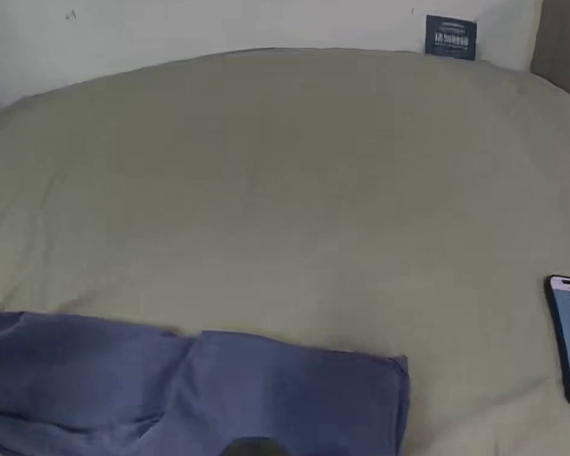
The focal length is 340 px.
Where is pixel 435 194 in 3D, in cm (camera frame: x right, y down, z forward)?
(19.5, -4.8, 42.0)

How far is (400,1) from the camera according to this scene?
92.0 cm

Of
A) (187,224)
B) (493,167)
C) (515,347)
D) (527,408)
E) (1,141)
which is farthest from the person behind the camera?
(1,141)

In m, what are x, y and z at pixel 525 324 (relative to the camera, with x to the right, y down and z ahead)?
(0.245, 0.086, 0.283)

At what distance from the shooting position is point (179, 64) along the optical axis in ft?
3.29

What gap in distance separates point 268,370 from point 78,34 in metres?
1.37

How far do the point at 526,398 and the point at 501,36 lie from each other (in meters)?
1.19

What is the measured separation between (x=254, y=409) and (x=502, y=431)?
211 millimetres

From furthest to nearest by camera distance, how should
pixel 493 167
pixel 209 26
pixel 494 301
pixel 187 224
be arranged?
1. pixel 209 26
2. pixel 493 167
3. pixel 187 224
4. pixel 494 301

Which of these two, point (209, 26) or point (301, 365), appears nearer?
point (301, 365)

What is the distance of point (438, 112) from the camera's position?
599mm

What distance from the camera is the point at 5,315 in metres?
0.30

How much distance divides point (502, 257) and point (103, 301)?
1.461 ft

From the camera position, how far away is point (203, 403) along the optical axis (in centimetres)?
22.4

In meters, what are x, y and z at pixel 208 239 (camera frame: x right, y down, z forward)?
(-0.087, 0.012, 0.382)

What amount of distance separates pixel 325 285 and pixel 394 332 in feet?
0.26

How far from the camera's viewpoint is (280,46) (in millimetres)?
1060

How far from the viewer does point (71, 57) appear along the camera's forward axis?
1.07 metres

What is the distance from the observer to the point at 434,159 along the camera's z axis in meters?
0.48

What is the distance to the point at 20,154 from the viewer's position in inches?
25.70

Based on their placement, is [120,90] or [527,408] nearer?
[527,408]

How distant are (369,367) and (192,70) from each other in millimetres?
931

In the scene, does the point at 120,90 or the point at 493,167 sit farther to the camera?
the point at 120,90
